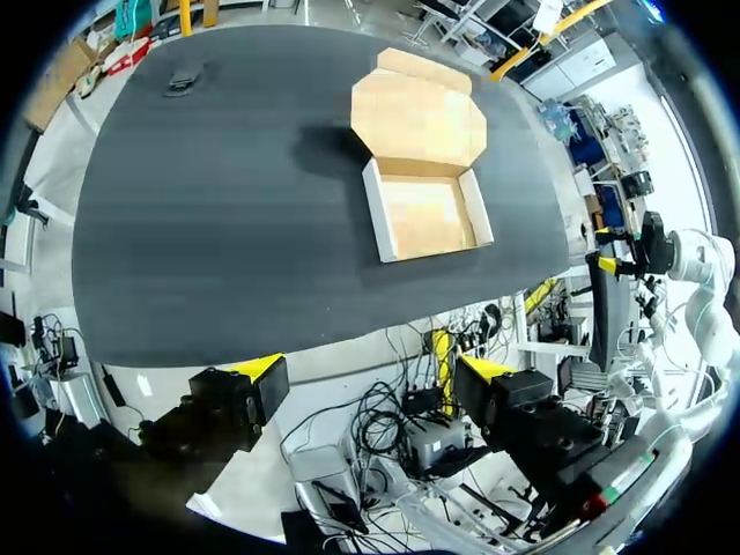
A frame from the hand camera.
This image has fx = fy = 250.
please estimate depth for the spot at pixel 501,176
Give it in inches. 18.8in.
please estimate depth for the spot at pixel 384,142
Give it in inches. 11.9in.
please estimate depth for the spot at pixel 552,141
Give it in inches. 98.1in.
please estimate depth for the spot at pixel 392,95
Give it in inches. 10.9in.
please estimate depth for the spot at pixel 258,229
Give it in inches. 11.0in.
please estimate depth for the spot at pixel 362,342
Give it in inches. 41.5in.
